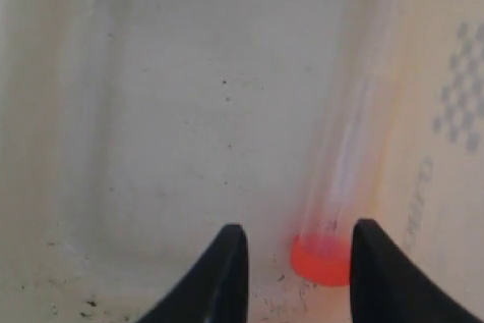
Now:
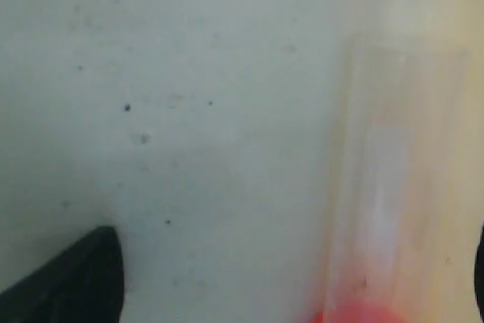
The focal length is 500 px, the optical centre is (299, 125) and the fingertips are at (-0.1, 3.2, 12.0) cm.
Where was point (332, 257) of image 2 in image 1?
[308, 205]
